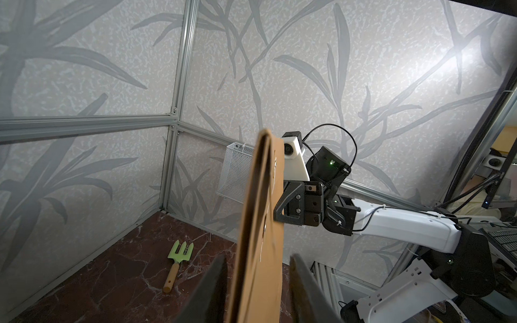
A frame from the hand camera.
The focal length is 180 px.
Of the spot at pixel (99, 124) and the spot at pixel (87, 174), the spot at pixel (99, 124) is higher.
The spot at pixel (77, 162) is 0.277 m above the table.
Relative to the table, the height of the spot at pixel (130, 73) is 0.503 m.
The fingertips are 0.465 m off the table.
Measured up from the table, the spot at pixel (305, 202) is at 0.411 m.
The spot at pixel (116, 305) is 0.000 m above the table.
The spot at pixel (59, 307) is 0.000 m above the table.
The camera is 0.538 m above the table.
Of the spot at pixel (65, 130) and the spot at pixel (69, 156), the spot at pixel (69, 156) is lower.
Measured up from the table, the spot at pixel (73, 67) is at 0.489 m.
